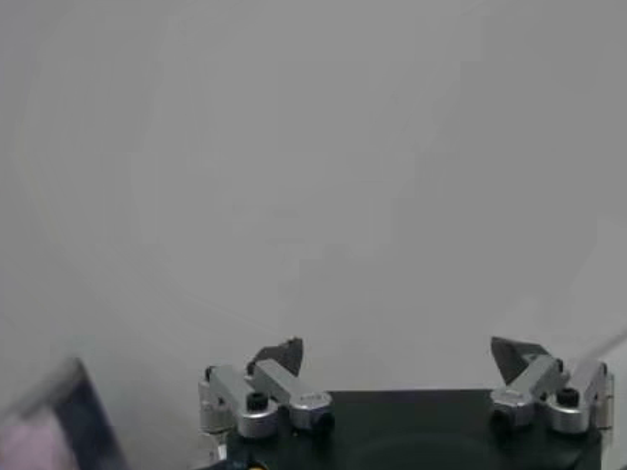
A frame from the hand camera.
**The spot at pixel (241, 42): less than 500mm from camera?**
no

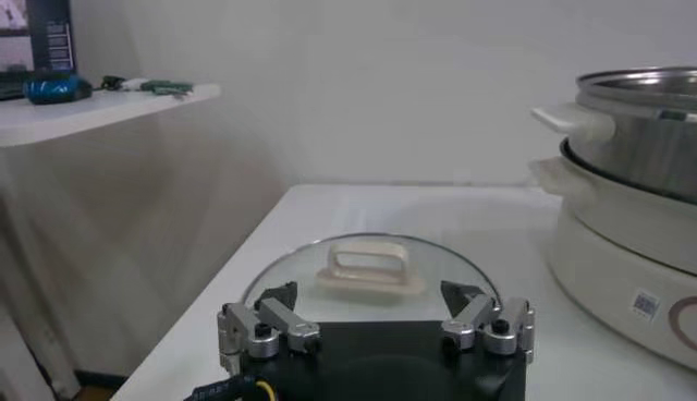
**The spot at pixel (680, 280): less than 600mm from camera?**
yes

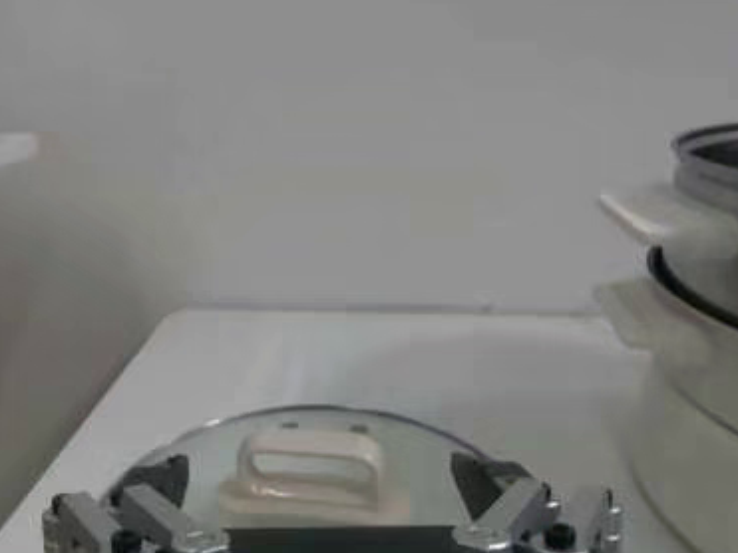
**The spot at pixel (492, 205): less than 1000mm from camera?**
yes

